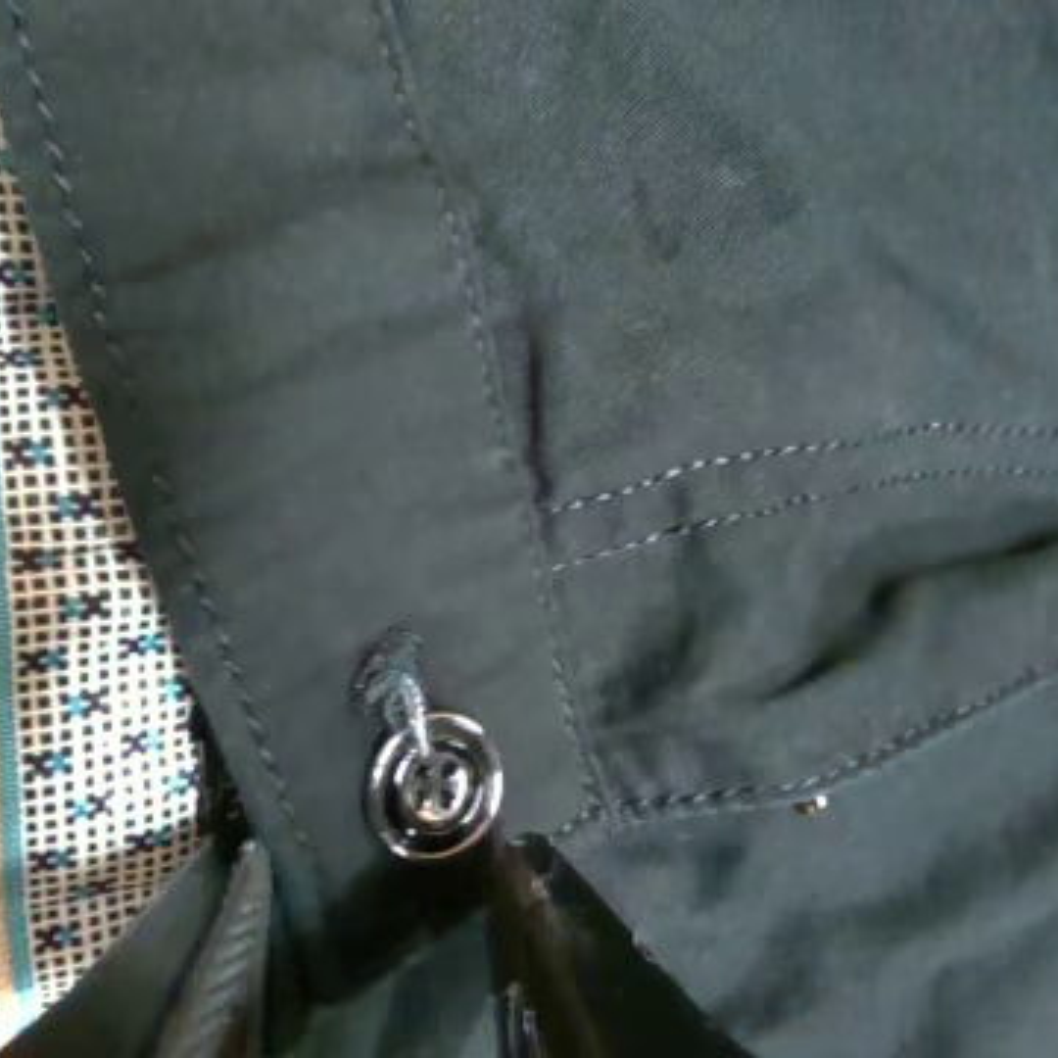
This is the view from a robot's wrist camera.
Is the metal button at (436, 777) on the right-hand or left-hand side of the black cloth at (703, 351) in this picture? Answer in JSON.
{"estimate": "left"}
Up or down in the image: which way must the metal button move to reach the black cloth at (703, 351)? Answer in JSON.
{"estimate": "up"}
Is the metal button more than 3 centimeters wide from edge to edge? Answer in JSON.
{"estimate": false}
